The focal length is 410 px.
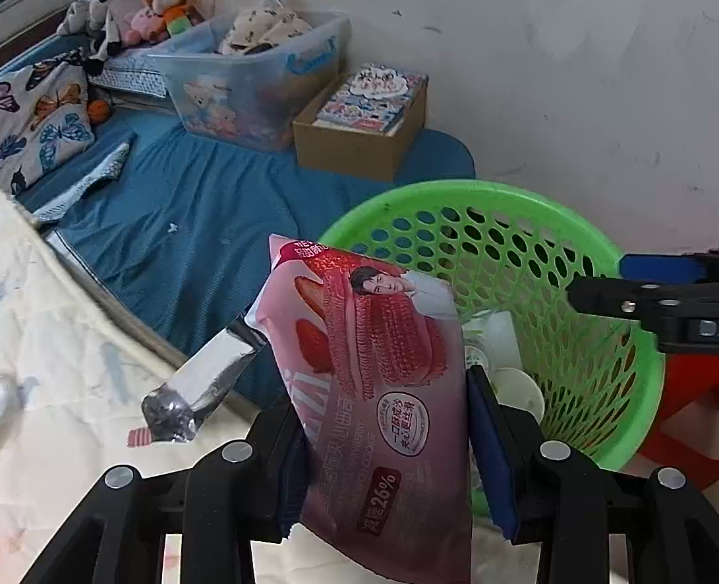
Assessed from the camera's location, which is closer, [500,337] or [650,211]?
[500,337]

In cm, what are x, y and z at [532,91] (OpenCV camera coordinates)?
(35.0, -41.1, 70.4)

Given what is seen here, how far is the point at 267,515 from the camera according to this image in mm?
67

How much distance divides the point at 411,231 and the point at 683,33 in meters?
0.66

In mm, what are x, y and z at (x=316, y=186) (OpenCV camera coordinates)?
(-86, -202, 765)

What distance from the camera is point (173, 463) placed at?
17.4cm

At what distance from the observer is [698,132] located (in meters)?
0.54

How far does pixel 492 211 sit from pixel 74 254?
812 mm

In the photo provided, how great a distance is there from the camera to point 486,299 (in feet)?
1.38

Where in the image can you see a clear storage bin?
(254,83)

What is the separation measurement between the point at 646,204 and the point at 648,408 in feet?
2.41

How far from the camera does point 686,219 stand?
67.5cm

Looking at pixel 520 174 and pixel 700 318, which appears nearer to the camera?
pixel 700 318

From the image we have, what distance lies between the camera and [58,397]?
0.19 meters

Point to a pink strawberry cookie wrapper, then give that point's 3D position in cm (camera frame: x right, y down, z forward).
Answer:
(379, 393), at (0.5, 2.6, 10.4)

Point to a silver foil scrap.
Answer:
(201, 393)

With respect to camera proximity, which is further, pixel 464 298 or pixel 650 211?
pixel 650 211

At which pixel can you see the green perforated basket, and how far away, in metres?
[580, 355], 0.332 metres

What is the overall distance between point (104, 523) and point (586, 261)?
35.6 cm

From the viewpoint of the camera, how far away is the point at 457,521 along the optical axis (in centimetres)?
9.8

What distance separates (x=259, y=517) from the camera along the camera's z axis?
6.7 centimetres
